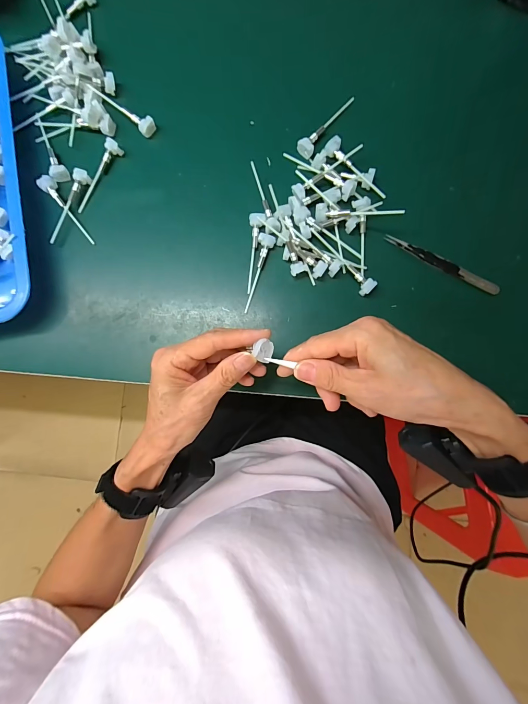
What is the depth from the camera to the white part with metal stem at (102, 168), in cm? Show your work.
Edge pixels: (111, 138), (81, 213)
Actual size across the line of sight ≈ 9.1 cm
Apparent size = √((111 - 81)² + (213 - 138)²) = 81 px
Focal length ≈ 310 px
Distance = focal length · actual size / apparent size = 310 · 9.1 / 81 = 34.8 cm
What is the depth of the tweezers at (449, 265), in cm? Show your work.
Edge pixels: (384, 236), (499, 293)
Actual size across the line of sight ≈ 13.6 cm
Apparent size = √((499 - 384)² + (293 - 236)²) = 128 px
Distance = focal length · actual size / apparent size = 310 · 13.6 / 128 = 32.9 cm
